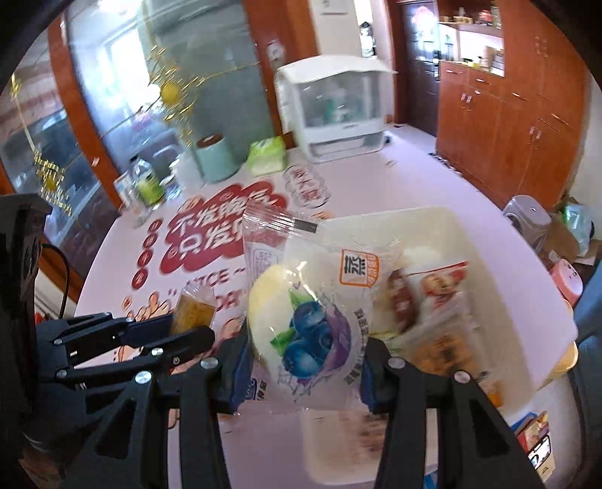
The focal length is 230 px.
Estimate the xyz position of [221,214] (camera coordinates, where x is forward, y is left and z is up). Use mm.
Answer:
(531, 197, 109)

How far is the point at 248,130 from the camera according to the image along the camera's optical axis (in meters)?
0.675

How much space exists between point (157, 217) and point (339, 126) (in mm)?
584

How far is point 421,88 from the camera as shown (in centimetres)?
201.9

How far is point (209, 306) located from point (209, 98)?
2.333ft

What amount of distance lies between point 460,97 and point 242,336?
2.223m

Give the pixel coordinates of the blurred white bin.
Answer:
(495, 332)

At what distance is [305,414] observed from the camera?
235mm

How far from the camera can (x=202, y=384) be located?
0.209 feet

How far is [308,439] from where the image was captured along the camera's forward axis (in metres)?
0.213

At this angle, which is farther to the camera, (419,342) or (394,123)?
(394,123)

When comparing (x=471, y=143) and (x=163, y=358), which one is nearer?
(x=163, y=358)

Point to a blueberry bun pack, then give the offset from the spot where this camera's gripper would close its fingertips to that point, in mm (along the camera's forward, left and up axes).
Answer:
(308, 320), offset (-41, -2, 12)

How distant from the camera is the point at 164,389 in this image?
0.213 ft

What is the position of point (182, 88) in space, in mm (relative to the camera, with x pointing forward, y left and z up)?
(491, 366, 522)

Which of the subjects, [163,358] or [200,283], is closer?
[163,358]

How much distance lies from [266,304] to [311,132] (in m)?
0.549

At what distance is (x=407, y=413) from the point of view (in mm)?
51

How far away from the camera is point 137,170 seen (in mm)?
548
